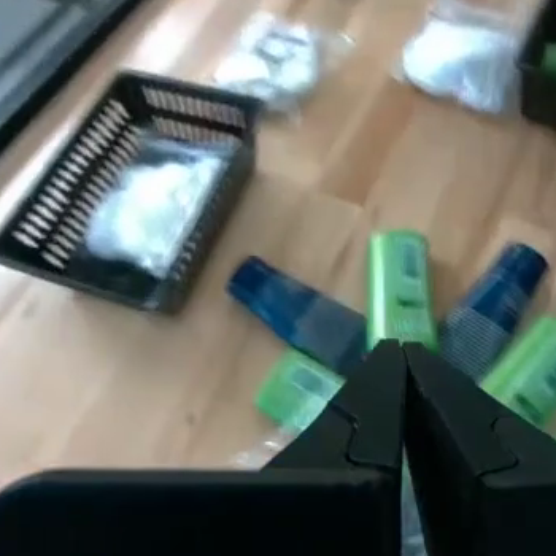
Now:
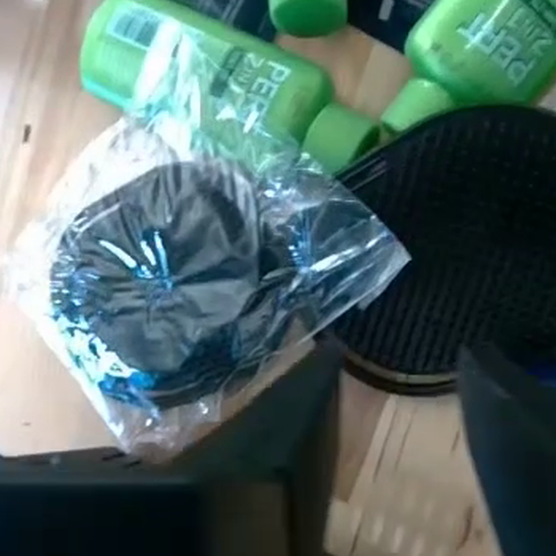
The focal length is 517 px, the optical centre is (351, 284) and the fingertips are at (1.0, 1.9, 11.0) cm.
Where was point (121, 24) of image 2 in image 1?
[294, 375]
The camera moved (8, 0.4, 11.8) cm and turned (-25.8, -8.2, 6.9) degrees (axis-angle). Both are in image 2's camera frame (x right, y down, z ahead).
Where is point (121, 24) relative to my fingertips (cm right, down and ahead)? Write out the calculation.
In image 1: (294, 375)
Lens distortion: small
Corrected for the turn = (294, 375) rotated by (25.8, 8.2, -6.9) degrees = (366, 140)
Shift in x = 366 - 121 = 245 px
Pixels from centre = 366 - 351 = 15 px
Depth = (focal length · move right - pixels from centre · move ahead) / shift = (517 · 8 - 15 · 11.8) / 245 = (4136 - 177) / 245 = 3959 / 245 = 16.2 cm
Right of the camera ≈ -7.3 cm
Down from the camera ≈ -8.3 cm
Offset = (right, down, depth) - fingertips = (-7.3, -8.3, 16.2) - (1.0, 1.9, 11.0) = (-8.3, -10.2, 5.2) cm
Between the fingers? no
